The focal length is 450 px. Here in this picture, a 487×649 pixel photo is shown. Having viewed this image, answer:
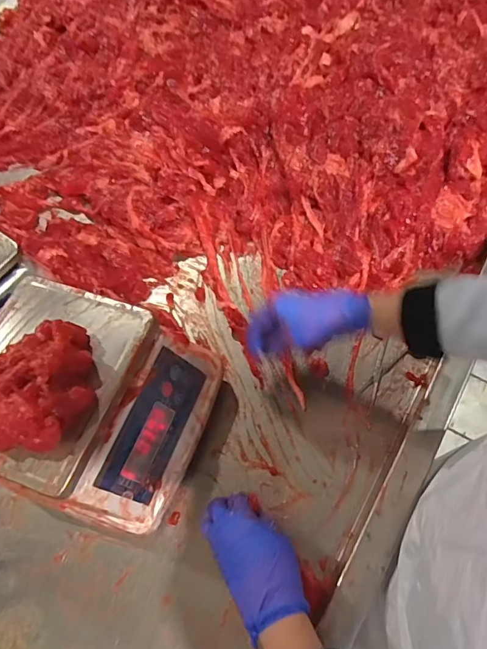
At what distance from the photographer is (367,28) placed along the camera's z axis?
0.737 metres

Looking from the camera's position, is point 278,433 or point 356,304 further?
point 278,433

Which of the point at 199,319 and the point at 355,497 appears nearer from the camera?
the point at 355,497

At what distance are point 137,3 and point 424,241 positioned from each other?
0.653 meters

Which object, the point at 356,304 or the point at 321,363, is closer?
the point at 356,304

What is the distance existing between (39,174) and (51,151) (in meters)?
0.056

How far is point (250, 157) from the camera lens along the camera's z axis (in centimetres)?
73.3

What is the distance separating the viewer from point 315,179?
27.07 inches

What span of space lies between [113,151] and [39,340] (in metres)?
0.399

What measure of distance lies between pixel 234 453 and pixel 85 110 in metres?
0.630

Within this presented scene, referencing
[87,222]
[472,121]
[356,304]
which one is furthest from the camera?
[87,222]

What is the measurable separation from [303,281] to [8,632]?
1.836 ft

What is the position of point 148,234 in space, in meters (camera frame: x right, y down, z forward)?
(-0.141, -0.132, 0.705)

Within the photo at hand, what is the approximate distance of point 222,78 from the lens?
74.4 cm

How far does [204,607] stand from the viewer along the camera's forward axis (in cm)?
48.1

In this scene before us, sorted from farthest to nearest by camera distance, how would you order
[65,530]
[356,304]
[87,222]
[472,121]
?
1. [87,222]
2. [472,121]
3. [65,530]
4. [356,304]

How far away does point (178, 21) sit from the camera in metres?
0.817

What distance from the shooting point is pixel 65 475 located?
0.424 m

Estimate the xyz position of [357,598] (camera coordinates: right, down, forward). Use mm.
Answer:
(120, 286, 436)

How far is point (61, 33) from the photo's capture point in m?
0.847

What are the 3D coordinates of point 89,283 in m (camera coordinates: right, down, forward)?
(-0.221, -0.055, 0.677)

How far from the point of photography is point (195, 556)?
50.7cm

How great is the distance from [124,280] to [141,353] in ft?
0.730
